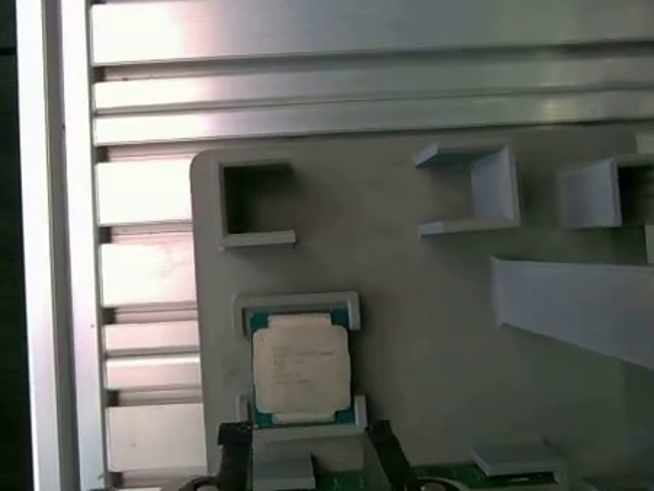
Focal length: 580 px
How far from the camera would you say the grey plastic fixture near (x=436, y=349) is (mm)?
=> Close to 282mm.
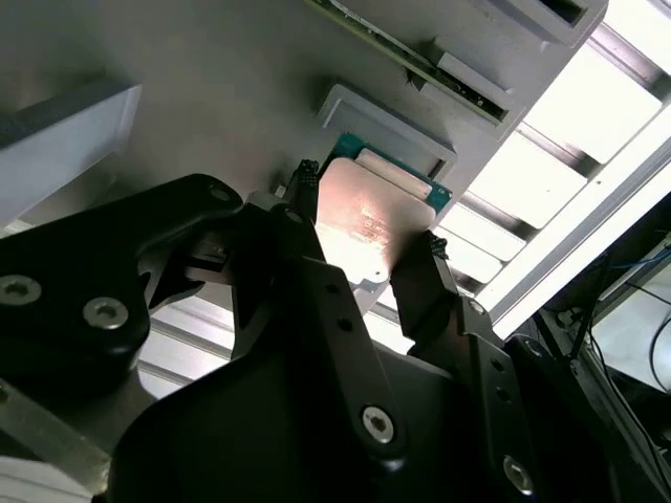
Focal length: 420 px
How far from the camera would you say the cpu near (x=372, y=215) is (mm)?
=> Close to 144mm.
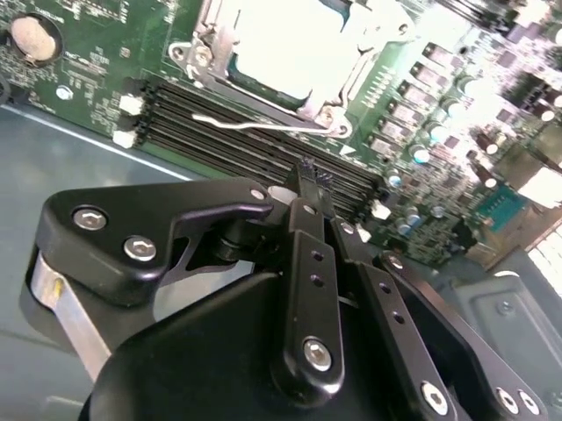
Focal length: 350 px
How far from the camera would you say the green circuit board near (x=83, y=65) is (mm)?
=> Close to 179mm.
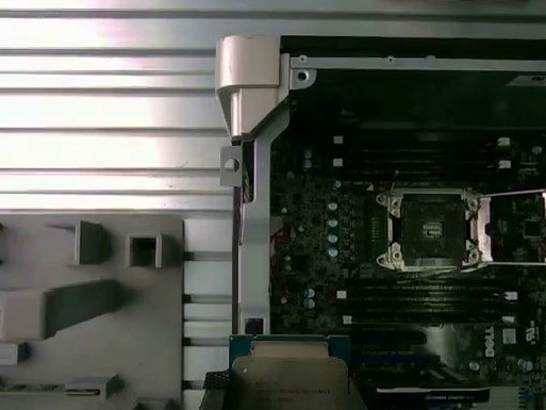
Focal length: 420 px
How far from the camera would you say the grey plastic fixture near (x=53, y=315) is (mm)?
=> Close to 258mm.
